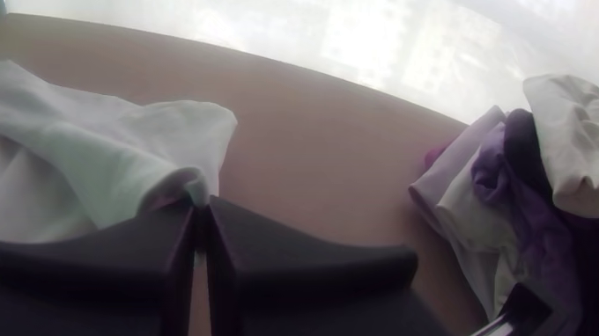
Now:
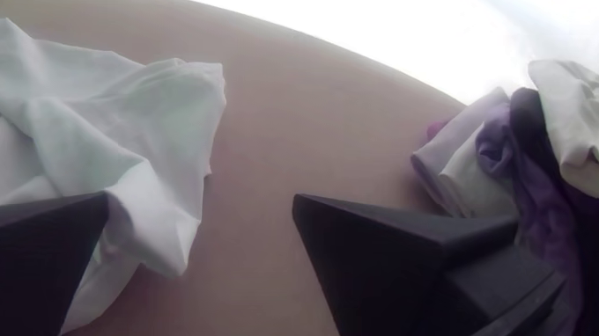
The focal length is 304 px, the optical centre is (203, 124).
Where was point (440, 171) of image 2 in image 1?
[437, 203]
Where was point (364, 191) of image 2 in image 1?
[364, 223]
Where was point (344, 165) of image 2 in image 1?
[344, 200]
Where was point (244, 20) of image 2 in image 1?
[240, 57]
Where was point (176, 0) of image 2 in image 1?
[172, 39]
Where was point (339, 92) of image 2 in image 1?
[337, 125]
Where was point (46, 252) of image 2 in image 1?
on the gripper
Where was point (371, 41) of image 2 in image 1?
[366, 66]
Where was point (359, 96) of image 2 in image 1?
[357, 127]
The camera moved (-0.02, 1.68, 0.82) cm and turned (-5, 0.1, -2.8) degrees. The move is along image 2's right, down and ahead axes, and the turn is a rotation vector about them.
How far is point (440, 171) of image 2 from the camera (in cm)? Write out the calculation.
In image 1: (437, 203)
Lens distortion: too large to triangulate
Estimated depth ≈ 19.3 cm
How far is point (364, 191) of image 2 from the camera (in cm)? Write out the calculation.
In image 1: (364, 223)
Lens distortion: too large to triangulate
Estimated depth ≈ 23.2 cm
